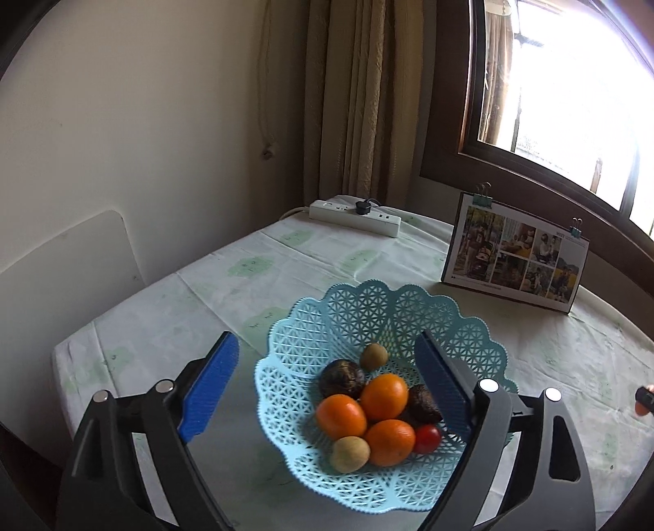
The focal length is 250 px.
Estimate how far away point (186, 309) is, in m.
0.276
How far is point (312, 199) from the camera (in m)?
0.853
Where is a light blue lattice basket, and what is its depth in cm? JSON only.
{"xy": [319, 332], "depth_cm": 23.3}
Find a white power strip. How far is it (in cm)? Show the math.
Location: (382, 224)
Edge pixels: (309, 206), (399, 227)
Span in pixels = sqrt((399 - 309)^2 + (227 - 206)^2) = 92 px
True span: about 18.6 cm
Depth = focal length * true span / span in pixels = 250 * 18.6 / 92 = 50.5 cm
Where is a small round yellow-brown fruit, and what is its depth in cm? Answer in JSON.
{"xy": [350, 452], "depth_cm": 12.9}
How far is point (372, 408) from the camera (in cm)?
16.6
